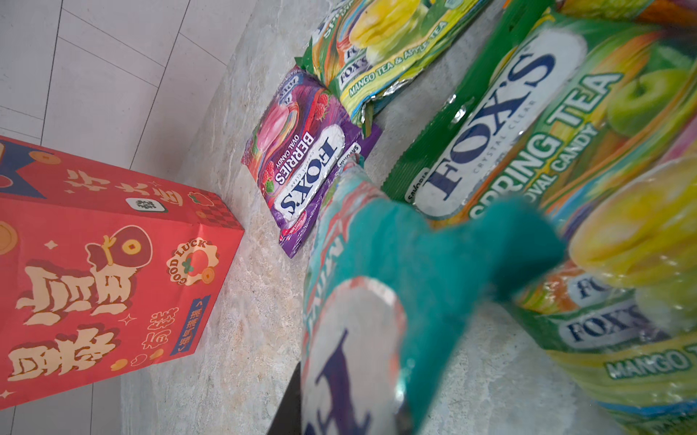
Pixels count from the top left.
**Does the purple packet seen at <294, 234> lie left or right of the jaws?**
left

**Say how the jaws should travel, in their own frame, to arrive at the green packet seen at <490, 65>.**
Move the gripper 8.6 centimeters to the right, 10.4 centimeters up and 10.2 centimeters forward.

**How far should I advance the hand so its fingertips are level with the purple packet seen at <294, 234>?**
That'd be 15.1 centimeters.

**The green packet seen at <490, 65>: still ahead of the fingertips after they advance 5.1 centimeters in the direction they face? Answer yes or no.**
yes

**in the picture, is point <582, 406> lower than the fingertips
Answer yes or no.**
Yes.

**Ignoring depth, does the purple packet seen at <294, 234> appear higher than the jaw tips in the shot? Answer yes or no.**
Yes.

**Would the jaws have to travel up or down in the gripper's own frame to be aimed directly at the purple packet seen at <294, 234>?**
Move down.

